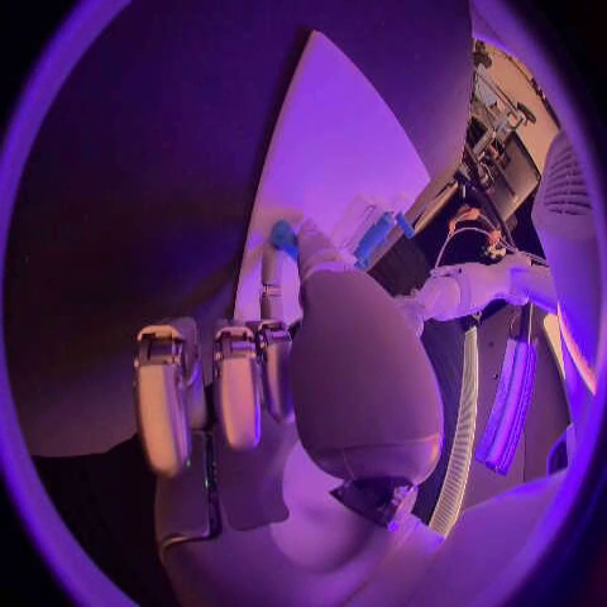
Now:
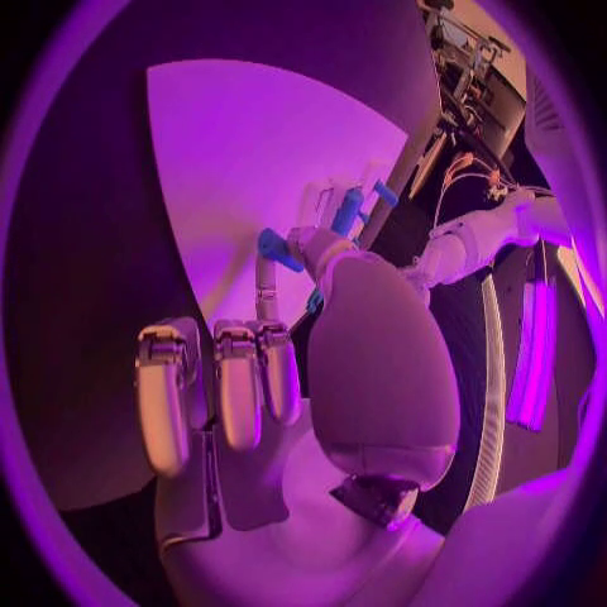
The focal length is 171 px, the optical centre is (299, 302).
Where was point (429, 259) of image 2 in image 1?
[427, 294]
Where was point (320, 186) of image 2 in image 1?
[368, 201]
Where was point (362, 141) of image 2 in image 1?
[401, 174]
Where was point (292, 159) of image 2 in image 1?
[357, 171]
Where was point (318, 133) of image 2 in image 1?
[378, 157]
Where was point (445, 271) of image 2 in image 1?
[440, 308]
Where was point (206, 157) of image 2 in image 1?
[311, 136]
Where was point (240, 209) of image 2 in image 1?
[311, 193]
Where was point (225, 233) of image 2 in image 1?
[292, 209]
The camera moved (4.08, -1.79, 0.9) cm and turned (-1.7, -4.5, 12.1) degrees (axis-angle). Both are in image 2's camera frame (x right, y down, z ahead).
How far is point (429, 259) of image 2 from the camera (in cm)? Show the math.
Same point in image 1: (427, 294)
Lens distortion: too large to triangulate
Depth ≈ 30.7 cm
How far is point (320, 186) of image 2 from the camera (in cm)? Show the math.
Same point in image 1: (368, 201)
Lens distortion: too large to triangulate
Depth ≈ 13.0 cm
